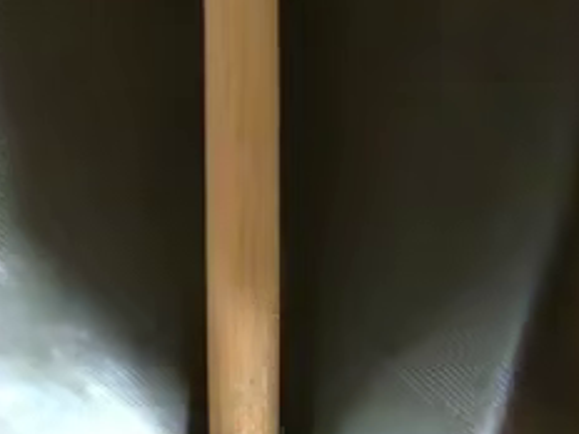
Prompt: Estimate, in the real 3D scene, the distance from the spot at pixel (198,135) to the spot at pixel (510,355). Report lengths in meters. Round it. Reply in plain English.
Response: Taking depth into account, the spot at pixel (198,135) and the spot at pixel (510,355) are 0.04 m apart.

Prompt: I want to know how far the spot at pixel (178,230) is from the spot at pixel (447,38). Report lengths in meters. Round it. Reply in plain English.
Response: The actual distance between the spot at pixel (178,230) and the spot at pixel (447,38) is close to 0.03 m.

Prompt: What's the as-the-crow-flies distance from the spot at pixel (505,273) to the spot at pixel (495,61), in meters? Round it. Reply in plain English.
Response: The segment joining the spot at pixel (505,273) and the spot at pixel (495,61) has a length of 0.02 m.

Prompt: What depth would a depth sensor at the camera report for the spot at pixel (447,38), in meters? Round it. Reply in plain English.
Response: The z-distance from the camera to the spot at pixel (447,38) is 0.07 m.

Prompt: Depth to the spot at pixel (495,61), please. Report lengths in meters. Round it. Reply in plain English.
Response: The spot at pixel (495,61) has a depth from the camera of 0.07 m.

